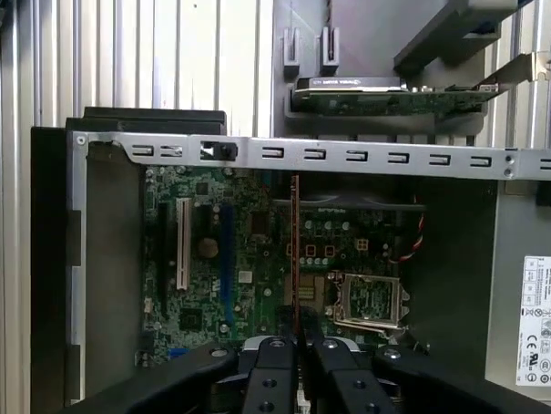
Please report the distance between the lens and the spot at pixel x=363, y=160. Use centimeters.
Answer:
approx. 19.0 cm
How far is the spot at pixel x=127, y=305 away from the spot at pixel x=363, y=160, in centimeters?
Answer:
approx. 25.3 cm
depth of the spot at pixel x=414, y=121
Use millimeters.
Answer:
approx. 355 mm
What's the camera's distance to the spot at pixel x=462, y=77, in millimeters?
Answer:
approx. 351 mm
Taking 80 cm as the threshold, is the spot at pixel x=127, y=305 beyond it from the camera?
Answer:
no
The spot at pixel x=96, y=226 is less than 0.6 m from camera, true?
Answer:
yes
